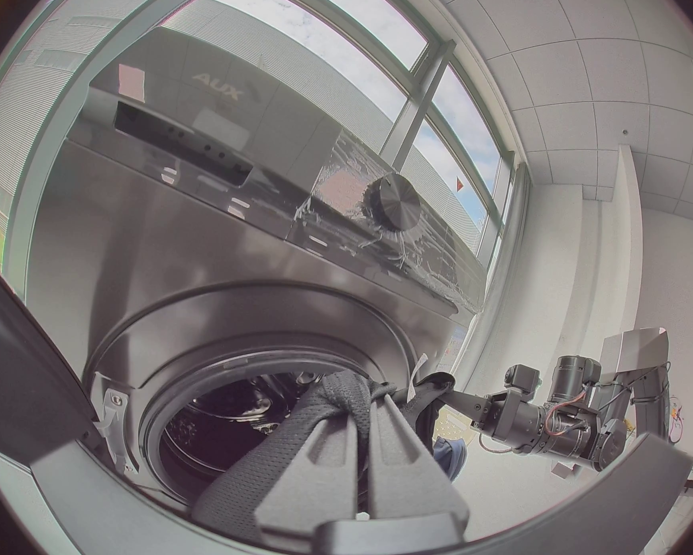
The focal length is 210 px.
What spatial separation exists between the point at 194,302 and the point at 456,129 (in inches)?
80.30

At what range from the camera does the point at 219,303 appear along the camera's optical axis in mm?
151

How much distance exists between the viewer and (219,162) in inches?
4.82

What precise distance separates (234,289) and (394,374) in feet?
0.787

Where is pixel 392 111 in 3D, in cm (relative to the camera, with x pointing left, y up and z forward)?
(-28.4, 107.1, 108.6)

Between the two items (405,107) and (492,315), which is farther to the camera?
(492,315)

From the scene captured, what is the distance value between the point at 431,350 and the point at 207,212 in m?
0.332

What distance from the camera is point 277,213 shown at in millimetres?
151

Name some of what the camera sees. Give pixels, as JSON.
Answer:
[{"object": "garment", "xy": [335, 394]}]

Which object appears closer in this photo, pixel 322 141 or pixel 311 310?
pixel 322 141

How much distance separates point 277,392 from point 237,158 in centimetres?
58.3

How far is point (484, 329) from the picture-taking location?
5.850 ft

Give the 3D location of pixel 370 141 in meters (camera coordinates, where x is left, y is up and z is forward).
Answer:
(-0.132, 0.792, 1.067)

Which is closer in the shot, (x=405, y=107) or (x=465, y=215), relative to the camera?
(x=405, y=107)

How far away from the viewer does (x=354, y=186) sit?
0.176 metres

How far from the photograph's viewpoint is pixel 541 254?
5.827ft

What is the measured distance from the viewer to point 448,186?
1493 millimetres

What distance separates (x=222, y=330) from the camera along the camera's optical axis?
0.516 feet
